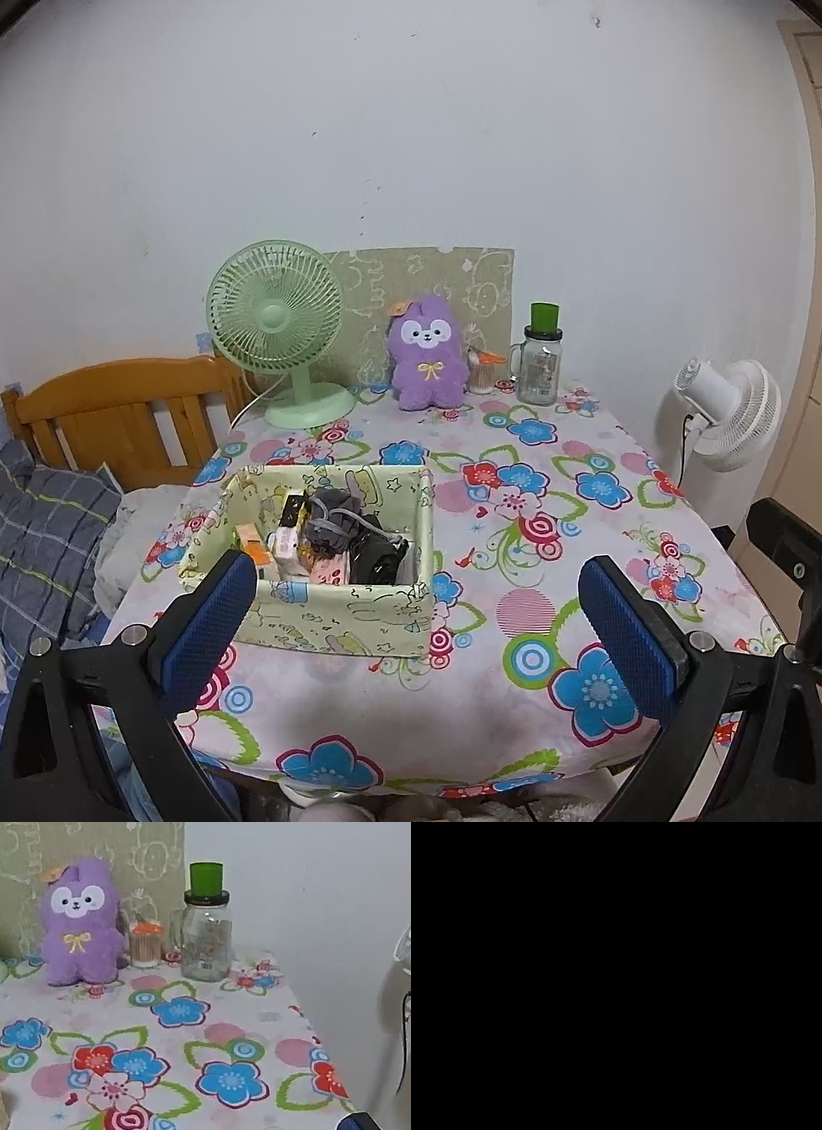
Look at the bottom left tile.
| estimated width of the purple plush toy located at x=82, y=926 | 0.124 m |
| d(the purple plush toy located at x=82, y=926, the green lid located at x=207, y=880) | 0.212 m |
